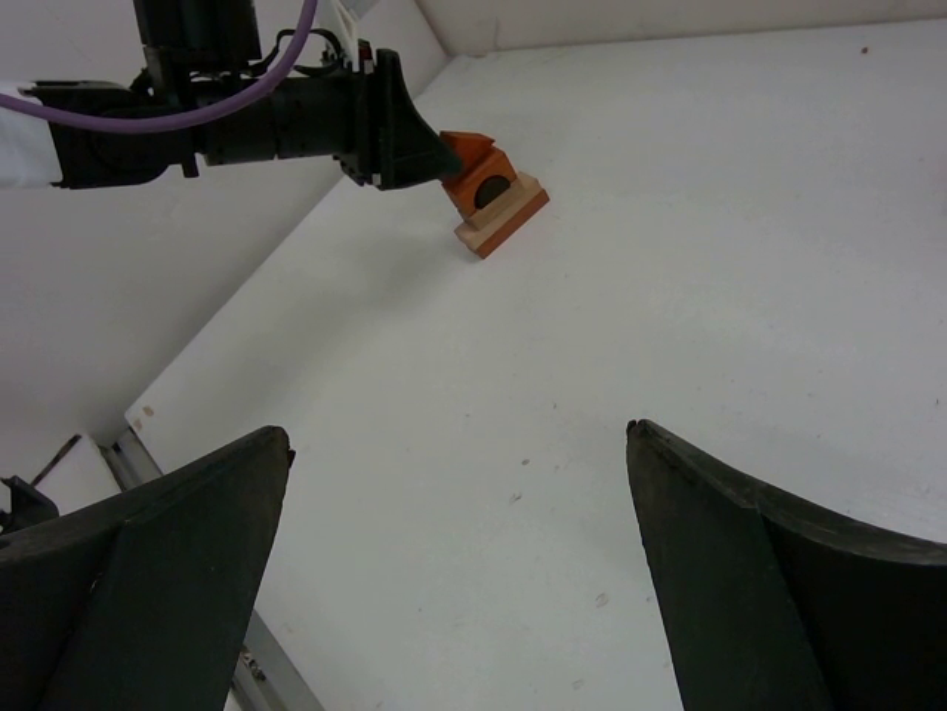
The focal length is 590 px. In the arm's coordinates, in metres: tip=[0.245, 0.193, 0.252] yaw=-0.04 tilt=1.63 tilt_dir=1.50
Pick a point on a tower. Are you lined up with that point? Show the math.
Tower: pixel (500, 208)
Going straight down, the gripper lands at: (668, 671)
Error right in the picture ≈ -0.053 m
Error up in the picture ≈ 0.391 m
Picture right, in the arm's axes = (cos(yaw), sin(yaw)) = (cos(-0.04), sin(-0.04)) = (0.999, -0.040)
Picture up, in the arm's axes = (-sin(yaw), cos(yaw)) = (0.040, 0.999)
Move = error right × picture right + error up × picture up = -0.053 × (0.999, -0.040) + 0.391 × (0.040, 0.999) = (-0.037, 0.393) m
Goal = tip + move = (0.245, 0.193) + (-0.037, 0.393) = (0.208, 0.586) m
Length of the move = √((-0.037)² + 0.393²) = 0.395 m
Lined up (within 0.02 m)? 0.395 ≥ 0.02, so no
